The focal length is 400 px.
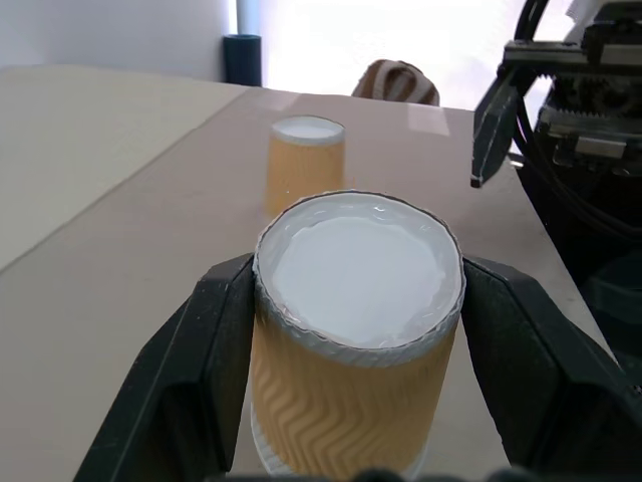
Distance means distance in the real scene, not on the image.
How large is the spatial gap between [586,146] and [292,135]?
169 mm

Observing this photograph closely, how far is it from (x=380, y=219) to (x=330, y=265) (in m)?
0.02

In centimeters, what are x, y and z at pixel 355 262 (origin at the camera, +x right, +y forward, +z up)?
(0.8, 9.6, -0.5)

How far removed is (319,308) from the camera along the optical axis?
0.09 metres

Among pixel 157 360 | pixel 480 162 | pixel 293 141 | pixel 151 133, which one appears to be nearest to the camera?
pixel 157 360

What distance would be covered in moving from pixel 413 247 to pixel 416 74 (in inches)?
47.25

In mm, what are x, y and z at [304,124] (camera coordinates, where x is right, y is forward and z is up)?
(-12, 286, 86)

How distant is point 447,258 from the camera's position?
0.09m

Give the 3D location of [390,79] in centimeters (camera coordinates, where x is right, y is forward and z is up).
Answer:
(20.5, 115.3, 47.9)

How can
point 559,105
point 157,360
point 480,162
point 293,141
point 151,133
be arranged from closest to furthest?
point 157,360 → point 480,162 → point 559,105 → point 293,141 → point 151,133

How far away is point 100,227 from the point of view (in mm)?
303

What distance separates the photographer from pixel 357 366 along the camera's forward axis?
0.256 ft

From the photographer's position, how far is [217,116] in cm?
54.3

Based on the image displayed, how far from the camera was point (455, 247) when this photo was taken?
96mm

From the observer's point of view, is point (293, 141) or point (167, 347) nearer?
point (167, 347)

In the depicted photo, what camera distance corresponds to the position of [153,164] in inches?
15.91

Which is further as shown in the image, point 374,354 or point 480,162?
point 480,162

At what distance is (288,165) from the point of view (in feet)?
0.90

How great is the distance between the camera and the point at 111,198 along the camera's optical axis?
34.2 centimetres

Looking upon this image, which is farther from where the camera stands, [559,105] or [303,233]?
[559,105]

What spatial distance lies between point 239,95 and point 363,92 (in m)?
0.60
